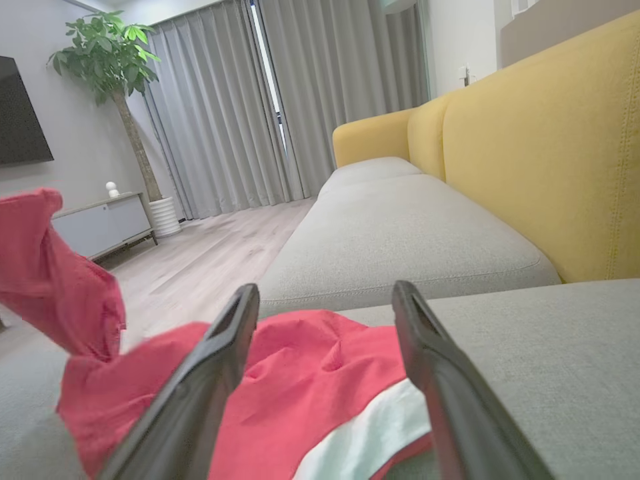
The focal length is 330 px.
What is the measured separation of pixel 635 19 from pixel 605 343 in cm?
45.9

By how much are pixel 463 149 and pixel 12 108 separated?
276.6 centimetres

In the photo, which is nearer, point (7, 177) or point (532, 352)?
point (532, 352)

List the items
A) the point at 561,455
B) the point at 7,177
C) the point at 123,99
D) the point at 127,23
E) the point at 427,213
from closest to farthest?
the point at 561,455, the point at 427,213, the point at 7,177, the point at 123,99, the point at 127,23

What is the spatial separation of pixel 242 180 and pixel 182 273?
1.94 meters

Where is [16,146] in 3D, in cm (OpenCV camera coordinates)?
(-198.6, -61.5, 214.6)

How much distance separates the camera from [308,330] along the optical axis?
0.28m

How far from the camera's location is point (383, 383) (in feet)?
0.69

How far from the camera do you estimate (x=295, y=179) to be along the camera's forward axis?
3.67m

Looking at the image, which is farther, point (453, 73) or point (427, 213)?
point (453, 73)

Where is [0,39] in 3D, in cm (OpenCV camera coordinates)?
(-215.4, -135.6, 220.7)

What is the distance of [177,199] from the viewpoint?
12.676ft

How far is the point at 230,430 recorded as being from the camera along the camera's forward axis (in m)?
0.22

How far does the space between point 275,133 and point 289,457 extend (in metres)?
3.63

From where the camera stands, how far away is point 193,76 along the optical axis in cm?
349.2

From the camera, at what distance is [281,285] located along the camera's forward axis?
62.7 cm

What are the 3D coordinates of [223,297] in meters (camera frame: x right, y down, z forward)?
(-0.452, 0.270, 1.520)

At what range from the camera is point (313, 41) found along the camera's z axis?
326.5 centimetres

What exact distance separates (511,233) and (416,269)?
0.23 m

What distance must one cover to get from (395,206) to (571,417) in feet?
2.53

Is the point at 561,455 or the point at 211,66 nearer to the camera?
the point at 561,455

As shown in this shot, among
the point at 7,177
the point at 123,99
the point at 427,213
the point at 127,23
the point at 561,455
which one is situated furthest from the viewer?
the point at 127,23

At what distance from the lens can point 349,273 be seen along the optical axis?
1.978ft
